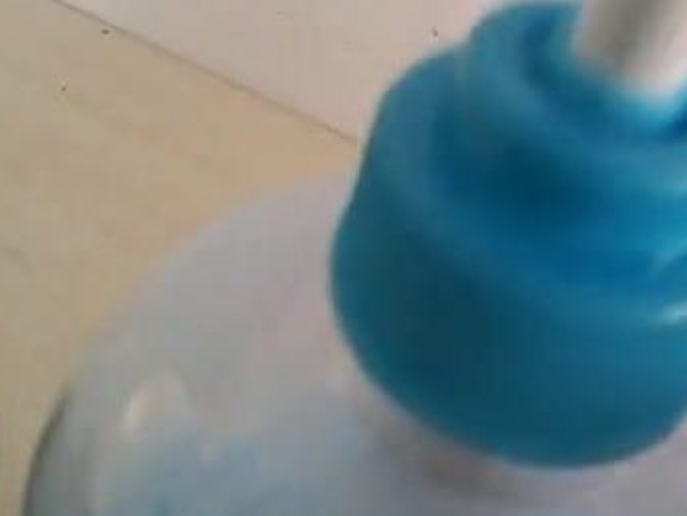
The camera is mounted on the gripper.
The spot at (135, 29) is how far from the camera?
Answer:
Roughly 458 mm from the viewpoint.
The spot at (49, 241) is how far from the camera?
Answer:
Roughly 355 mm from the viewpoint.
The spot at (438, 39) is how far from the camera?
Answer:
Roughly 378 mm from the viewpoint.
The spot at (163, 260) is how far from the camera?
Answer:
Roughly 352 mm from the viewpoint.
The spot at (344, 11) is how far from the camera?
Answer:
Roughly 392 mm from the viewpoint.
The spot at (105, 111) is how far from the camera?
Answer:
Roughly 412 mm from the viewpoint.
